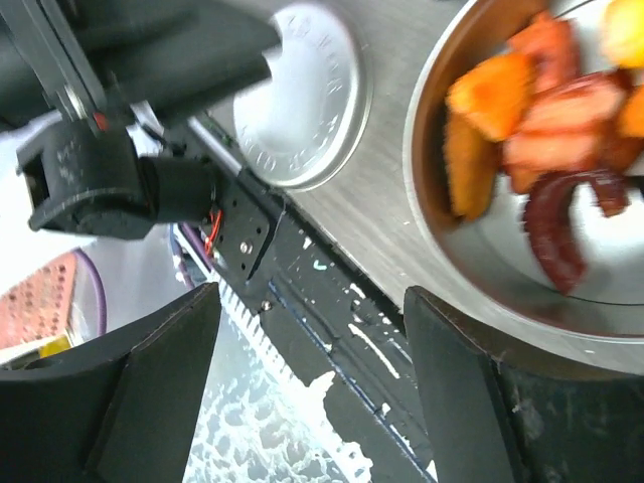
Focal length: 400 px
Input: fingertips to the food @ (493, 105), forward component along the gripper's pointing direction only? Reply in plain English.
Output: Along the tool axis, the food @ (493, 105) sits beyond the tool tip by 0.065 meters.
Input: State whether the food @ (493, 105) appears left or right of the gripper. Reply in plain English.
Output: The food @ (493, 105) is positioned to the gripper's right.
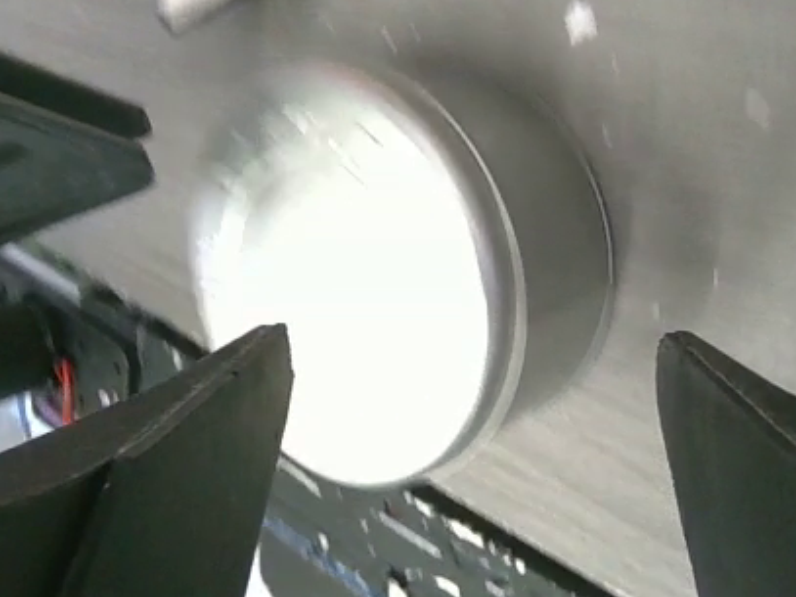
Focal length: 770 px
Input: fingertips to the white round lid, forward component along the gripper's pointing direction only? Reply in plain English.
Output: Along the tool axis, the white round lid sits beyond the tool tip by 0.070 meters.
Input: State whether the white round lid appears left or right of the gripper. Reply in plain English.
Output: The white round lid is positioned to the gripper's left.
